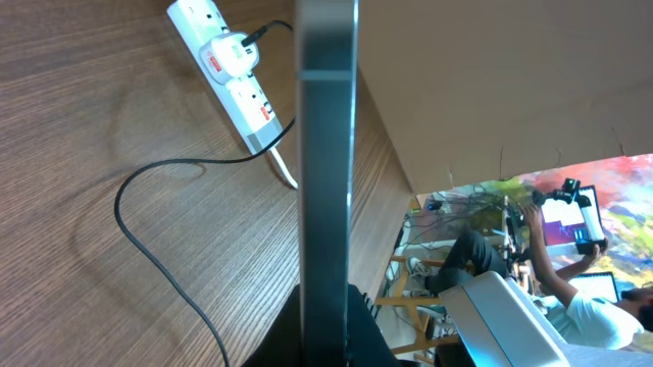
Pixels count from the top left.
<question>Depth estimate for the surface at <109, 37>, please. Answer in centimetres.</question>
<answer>32.8cm</answer>
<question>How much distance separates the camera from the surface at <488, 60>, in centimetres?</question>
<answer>65.2cm</answer>
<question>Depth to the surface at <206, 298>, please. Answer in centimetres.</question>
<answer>36.3cm</answer>
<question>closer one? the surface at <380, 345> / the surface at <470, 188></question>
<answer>the surface at <380, 345></answer>
